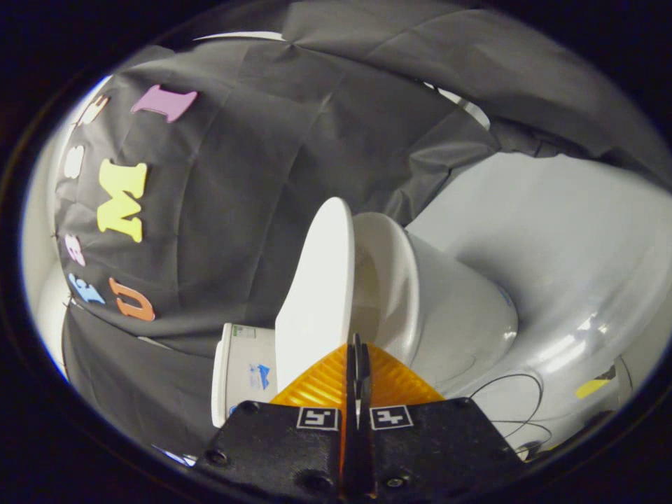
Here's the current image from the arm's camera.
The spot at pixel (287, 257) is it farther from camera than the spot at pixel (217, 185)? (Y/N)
Y

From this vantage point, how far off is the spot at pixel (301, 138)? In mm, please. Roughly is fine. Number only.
792

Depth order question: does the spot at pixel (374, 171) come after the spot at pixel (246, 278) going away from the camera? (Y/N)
N

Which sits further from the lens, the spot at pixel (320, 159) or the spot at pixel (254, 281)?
spot at pixel (254, 281)

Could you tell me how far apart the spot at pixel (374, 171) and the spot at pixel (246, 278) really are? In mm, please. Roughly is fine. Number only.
836

